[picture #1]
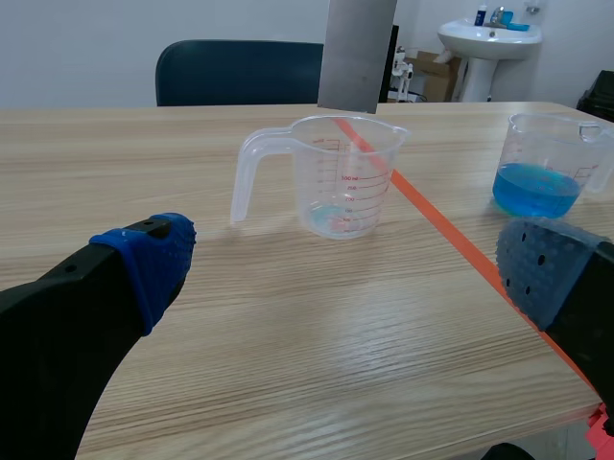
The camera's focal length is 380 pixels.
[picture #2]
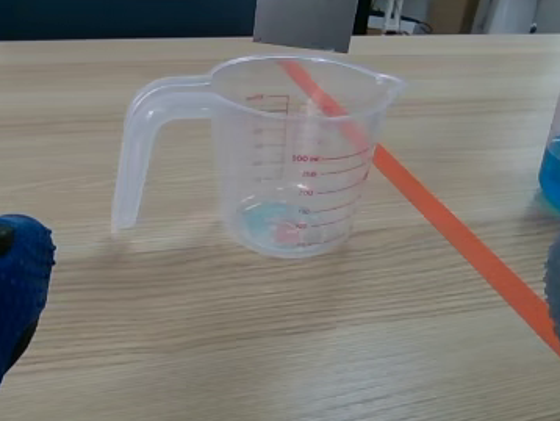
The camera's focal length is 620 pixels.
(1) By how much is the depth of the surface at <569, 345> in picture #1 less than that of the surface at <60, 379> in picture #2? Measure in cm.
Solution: 16.0
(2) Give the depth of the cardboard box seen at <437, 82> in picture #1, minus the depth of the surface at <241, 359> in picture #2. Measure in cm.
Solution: 224.2
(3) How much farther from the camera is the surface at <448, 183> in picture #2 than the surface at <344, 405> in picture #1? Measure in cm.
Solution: 22.5
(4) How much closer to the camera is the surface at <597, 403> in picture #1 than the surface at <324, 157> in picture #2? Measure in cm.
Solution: 7.8
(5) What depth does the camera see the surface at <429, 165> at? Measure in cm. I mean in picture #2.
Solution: 45.6
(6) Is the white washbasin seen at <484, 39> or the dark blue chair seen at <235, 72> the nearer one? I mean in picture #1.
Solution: dark blue chair
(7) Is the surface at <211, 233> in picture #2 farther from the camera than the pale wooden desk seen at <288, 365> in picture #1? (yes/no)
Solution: Yes
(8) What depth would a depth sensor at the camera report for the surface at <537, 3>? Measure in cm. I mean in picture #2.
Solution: 255.2
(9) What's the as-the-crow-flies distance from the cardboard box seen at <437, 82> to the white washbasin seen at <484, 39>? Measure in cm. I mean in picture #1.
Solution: 41.9
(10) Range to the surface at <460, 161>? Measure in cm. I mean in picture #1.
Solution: 50.5
